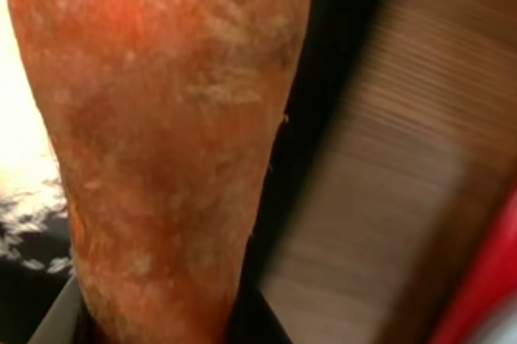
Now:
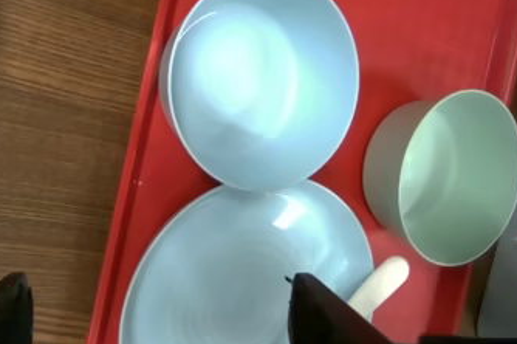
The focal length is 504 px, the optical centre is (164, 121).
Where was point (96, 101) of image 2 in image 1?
[468, 145]
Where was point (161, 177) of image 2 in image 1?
out of view
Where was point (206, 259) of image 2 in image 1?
out of view
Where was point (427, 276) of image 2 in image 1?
out of view
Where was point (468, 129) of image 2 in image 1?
out of view
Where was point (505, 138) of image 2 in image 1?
out of view
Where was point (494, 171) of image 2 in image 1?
out of view
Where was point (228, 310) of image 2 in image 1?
out of view
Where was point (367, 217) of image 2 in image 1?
out of view
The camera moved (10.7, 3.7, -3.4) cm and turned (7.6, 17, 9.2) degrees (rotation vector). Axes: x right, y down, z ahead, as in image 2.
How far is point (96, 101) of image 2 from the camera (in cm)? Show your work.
Match in image 1: (468, 145)
Lens distortion: small
Without the rotation = (468, 145) rotated by (-7.6, -17, -9.2) degrees = (298, 173)
Disparity in x = 298 - 96 = 202 px
Pixels from centre = 298 - 164 = 134 px
Depth = (focal length * move right - pixels from centre * move ahead) / disparity = (504 * 10.7 - 134 * (-3.4)) / 202 = (5392.8 - (-455.6)) / 202 = 5848.4 / 202 = 29.0 cm
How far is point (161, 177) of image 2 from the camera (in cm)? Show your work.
Match in image 1: out of view, so can't triangulate
Estimated depth: about 30.4 cm
